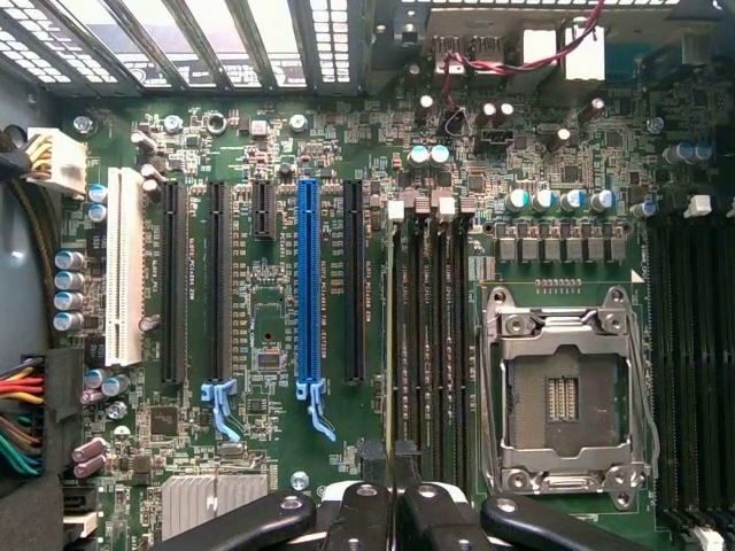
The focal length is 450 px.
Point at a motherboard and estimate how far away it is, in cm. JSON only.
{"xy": [317, 280], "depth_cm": 20.2}
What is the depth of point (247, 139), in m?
0.21
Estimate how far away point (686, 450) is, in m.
0.21
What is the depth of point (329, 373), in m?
0.21
